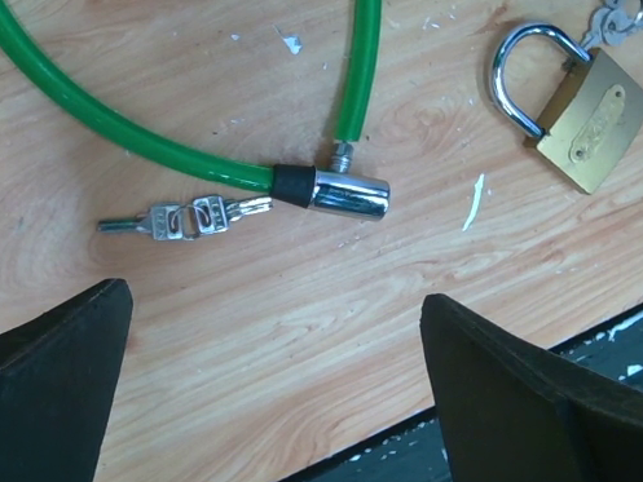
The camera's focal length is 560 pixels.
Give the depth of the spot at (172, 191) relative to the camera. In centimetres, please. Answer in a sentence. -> Relative to the camera, the spot at (172, 191) sits at a depth of 26.9 cm.
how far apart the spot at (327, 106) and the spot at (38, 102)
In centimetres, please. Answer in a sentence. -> The direct distance between the spot at (327, 106) and the spot at (38, 102) works out to 13.9 cm.
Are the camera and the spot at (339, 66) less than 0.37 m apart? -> yes
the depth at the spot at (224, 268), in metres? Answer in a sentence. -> From the lens, the spot at (224, 268) is about 0.285 m away.
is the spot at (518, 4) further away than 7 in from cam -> yes
